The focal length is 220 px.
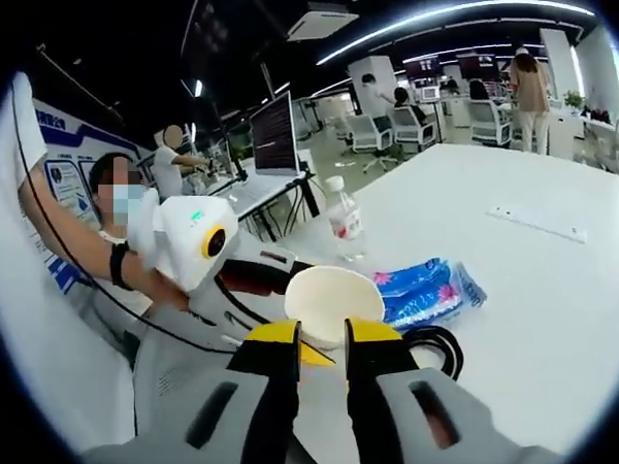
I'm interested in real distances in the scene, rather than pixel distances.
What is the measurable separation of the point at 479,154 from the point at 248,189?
3.101 ft

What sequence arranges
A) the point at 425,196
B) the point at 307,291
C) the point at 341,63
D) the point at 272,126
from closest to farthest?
the point at 307,291, the point at 425,196, the point at 272,126, the point at 341,63

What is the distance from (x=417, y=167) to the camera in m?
0.76

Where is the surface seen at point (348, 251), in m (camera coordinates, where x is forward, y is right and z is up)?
(0.428, 0.077, -0.038)

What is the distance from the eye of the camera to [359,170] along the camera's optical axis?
331.6cm

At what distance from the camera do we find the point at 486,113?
153.6 centimetres

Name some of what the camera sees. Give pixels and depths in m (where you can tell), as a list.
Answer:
- clear plastic bottle [343, 219]
- black tape roll [435, 342]: 0.219 m
- cup [332, 301]: 0.161 m
- blue tissue packet [425, 291]: 0.278 m

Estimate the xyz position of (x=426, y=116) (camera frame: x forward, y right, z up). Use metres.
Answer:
(2.400, 1.627, 1.606)

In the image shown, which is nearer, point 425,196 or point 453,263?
point 453,263

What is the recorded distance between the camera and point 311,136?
203.50 inches

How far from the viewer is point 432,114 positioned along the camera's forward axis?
8.753 feet

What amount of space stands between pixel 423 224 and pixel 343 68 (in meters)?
6.07

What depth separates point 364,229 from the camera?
0.53m

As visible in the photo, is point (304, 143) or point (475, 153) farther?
point (304, 143)

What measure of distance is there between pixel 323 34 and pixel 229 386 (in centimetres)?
395.2

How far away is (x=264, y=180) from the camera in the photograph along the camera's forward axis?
689 millimetres

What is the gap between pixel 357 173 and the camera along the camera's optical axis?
321.8 cm

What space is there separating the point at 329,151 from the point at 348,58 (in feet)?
9.13
